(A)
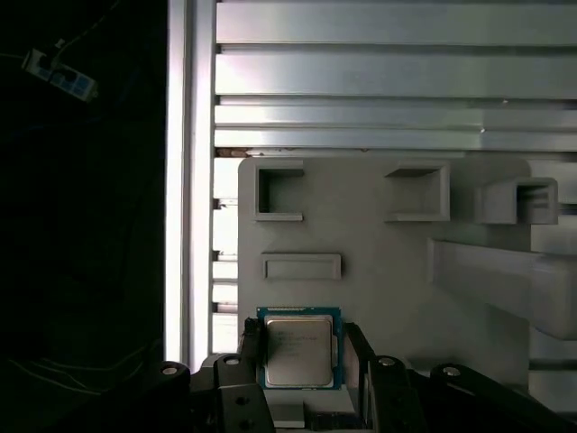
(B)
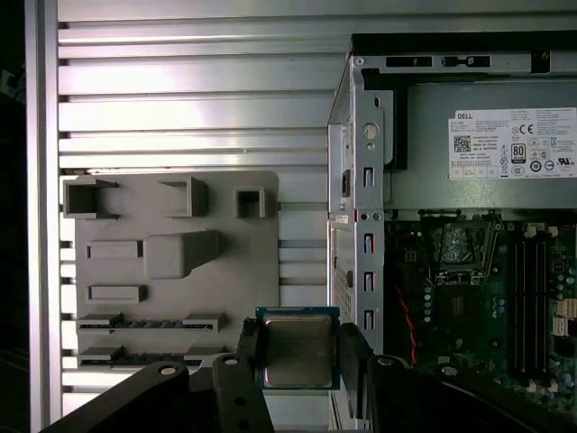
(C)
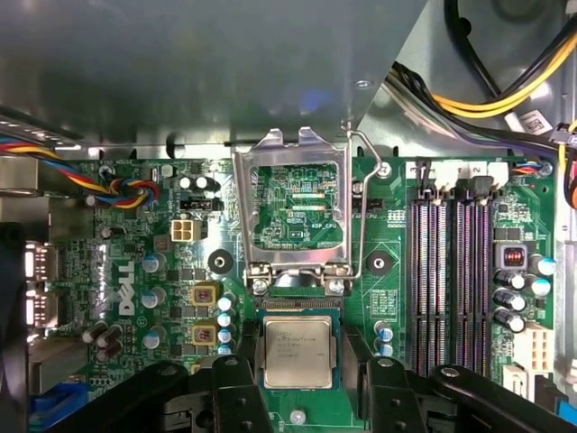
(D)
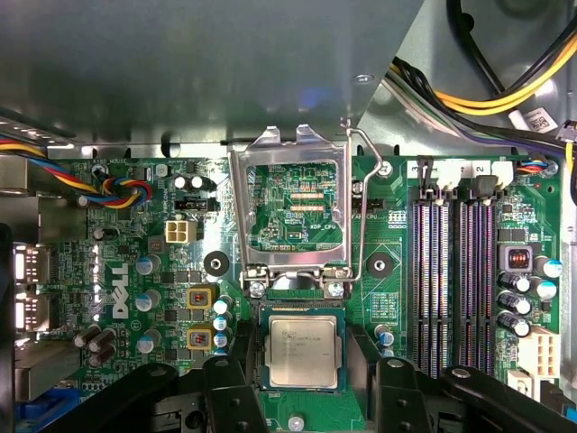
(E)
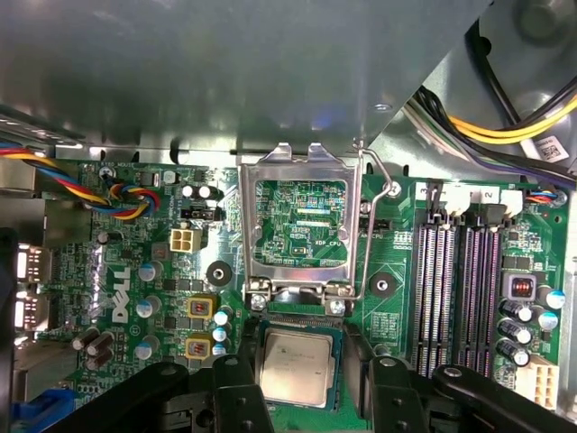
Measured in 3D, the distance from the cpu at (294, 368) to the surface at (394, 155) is 109 mm.
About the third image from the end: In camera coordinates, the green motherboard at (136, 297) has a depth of 173 mm.
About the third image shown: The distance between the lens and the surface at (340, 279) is 165 mm.
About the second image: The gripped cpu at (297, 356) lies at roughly 156 mm from the camera.
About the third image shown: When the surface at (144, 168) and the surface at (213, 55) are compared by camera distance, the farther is the surface at (144, 168).
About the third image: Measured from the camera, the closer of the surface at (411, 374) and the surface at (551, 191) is the surface at (411, 374).
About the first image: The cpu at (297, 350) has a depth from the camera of 157 mm.
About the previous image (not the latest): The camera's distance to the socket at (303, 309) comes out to 159 mm.
